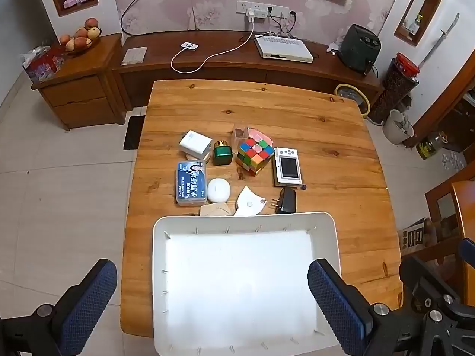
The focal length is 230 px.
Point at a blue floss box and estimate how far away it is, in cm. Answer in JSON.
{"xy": [191, 191], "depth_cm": 42.8}
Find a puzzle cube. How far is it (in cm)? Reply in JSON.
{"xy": [256, 152], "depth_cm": 44.2}
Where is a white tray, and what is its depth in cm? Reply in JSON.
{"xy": [233, 298], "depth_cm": 38.6}
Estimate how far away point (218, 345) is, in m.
0.35
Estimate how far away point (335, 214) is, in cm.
45.4
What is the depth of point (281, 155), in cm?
47.6
